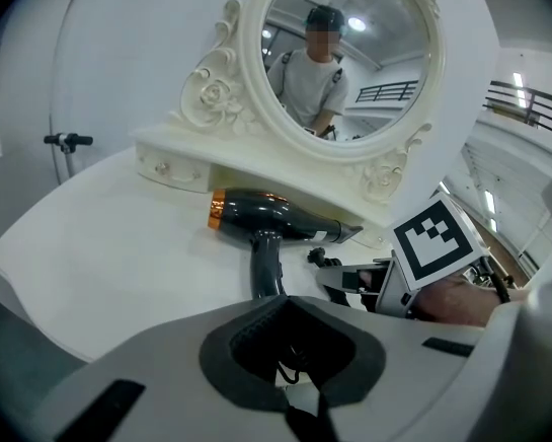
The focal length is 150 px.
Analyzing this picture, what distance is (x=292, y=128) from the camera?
314mm

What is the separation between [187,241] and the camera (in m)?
0.213

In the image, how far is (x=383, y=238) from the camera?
1.258 feet

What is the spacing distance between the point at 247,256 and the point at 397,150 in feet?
1.597

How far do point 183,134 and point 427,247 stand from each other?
17.50 inches

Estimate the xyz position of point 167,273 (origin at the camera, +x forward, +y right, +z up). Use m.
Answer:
(0.170, -0.140, -0.067)

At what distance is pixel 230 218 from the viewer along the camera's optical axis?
0.628 feet

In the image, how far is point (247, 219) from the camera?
19.6 centimetres

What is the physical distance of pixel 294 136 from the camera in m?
0.326

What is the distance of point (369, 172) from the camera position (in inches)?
15.52

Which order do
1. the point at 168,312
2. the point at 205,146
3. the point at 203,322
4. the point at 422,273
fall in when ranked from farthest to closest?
1. the point at 205,146
2. the point at 168,312
3. the point at 422,273
4. the point at 203,322

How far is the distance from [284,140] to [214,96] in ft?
0.600

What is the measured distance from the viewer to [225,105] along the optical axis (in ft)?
0.931

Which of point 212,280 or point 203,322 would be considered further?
point 212,280

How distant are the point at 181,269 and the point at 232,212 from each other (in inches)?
4.03

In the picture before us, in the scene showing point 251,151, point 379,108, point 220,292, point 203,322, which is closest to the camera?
point 203,322

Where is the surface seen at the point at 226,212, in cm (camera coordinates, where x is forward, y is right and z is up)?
(19.0, -6.3, 1.1)

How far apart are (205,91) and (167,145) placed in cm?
15.0

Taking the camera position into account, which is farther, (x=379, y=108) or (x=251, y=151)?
(x=379, y=108)

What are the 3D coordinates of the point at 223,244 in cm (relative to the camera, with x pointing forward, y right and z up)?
(23.4, -8.3, -3.7)

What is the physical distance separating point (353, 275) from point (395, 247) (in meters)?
0.069

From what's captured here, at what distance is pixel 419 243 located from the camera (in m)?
0.097

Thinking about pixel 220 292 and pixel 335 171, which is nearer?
pixel 220 292
